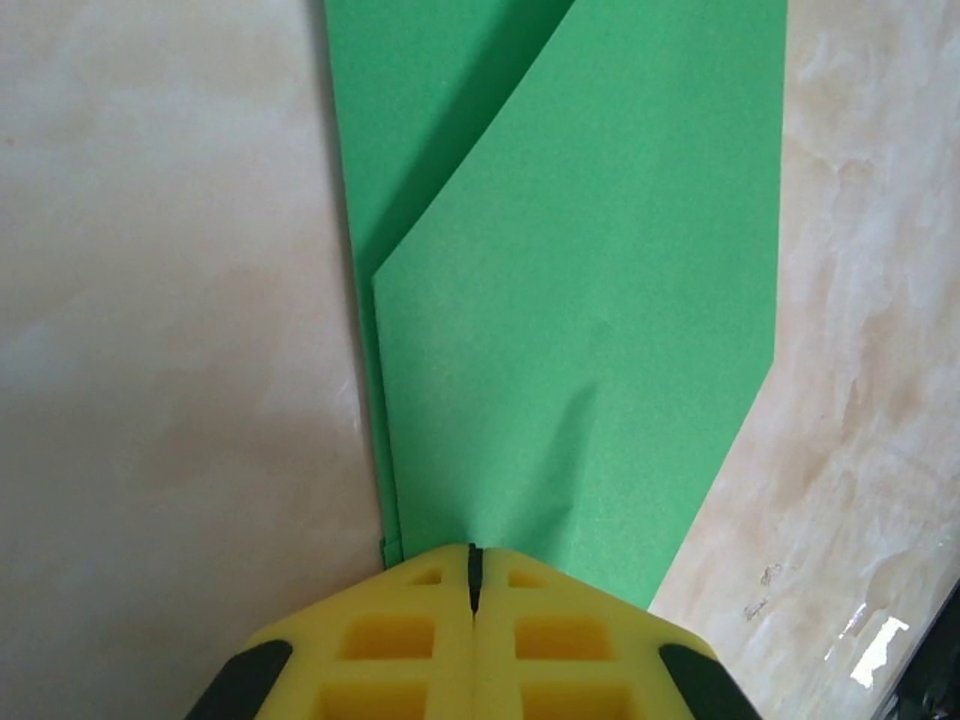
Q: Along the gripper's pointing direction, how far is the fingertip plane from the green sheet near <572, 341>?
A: ~2.0 cm
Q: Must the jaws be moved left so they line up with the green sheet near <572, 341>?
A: No
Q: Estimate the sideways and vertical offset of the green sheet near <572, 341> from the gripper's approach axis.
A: Right: 1.6 cm and up: 3.3 cm
